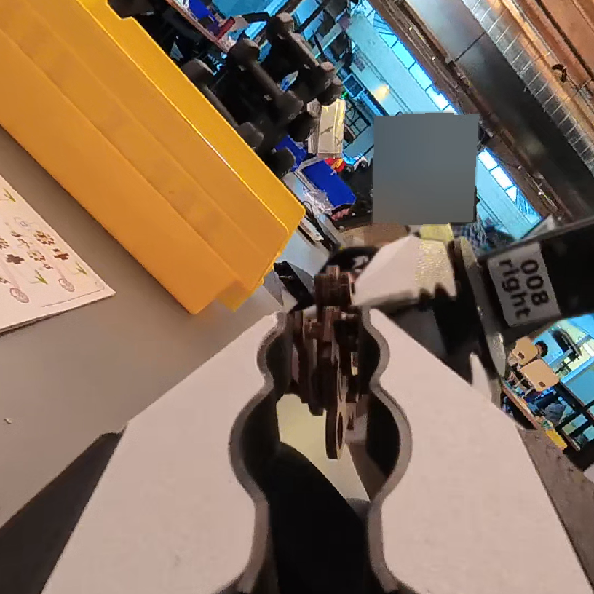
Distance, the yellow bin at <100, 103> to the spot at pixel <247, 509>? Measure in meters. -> ~0.405 m
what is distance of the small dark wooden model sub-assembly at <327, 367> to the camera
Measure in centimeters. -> ~14.9 cm
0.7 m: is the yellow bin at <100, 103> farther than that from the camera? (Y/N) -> N
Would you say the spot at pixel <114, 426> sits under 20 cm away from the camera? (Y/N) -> N
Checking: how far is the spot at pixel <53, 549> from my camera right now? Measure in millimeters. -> ~74 mm
